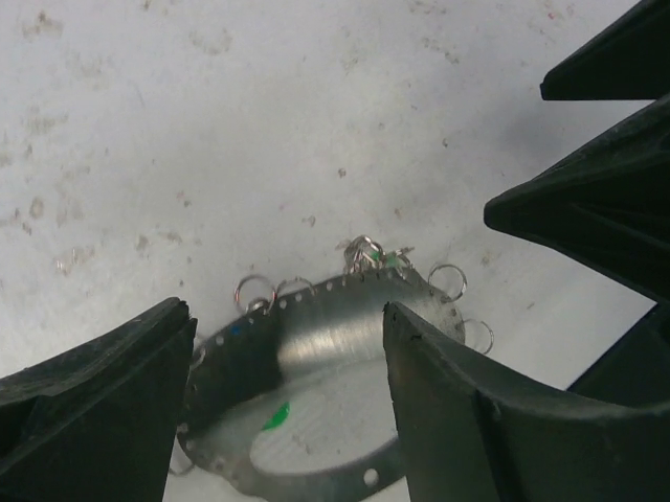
What's the depth to the surface at x=191, y=152? Roughly is fine.
=> 25 centimeters
In terms of depth, which comes first from the camera: the surface at x=91, y=223 or the surface at x=398, y=192?
=> the surface at x=91, y=223
What is the true 3D distance from the surface at x=91, y=223 to the surface at x=398, y=192? Roughly is fine.
=> 18 centimeters
How far off is the surface at x=179, y=37 from the surface at x=516, y=310? Roughly is fine.
=> 27 centimeters
How far is the surface at x=516, y=310 from where the picture was taken? Roughly is fine.
=> 30 centimeters
Identify whichever of the surface at x=608, y=356 and the surface at x=245, y=448 lies farther from the camera.
=> the surface at x=608, y=356
In three-dimensional space, how far apart are the surface at x=608, y=356 and the surface at x=245, y=448? Roughly is fine.
=> 25 centimeters
depth from camera for the surface at x=179, y=37
Roughly is fine.
=> 26 centimeters
